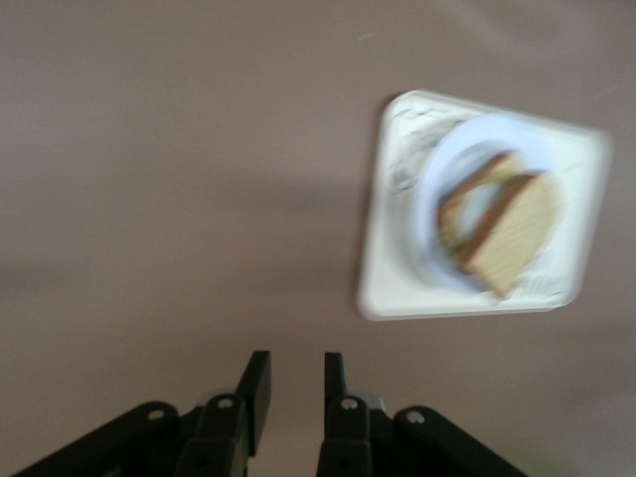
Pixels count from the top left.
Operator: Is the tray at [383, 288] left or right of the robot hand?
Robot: Right, judging by the image.
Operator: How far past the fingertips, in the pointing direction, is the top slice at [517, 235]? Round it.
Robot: Roughly 33 centimeters ahead of the tips.
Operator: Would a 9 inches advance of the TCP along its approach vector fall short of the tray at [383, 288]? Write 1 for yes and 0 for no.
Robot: 1
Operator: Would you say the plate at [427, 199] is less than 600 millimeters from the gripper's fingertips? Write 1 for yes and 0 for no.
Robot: 1
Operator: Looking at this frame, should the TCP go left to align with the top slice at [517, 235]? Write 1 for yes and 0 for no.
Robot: 0
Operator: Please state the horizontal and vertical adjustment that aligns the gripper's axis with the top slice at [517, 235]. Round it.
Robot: Shift 26 centimeters to the right and 4 centimeters up.
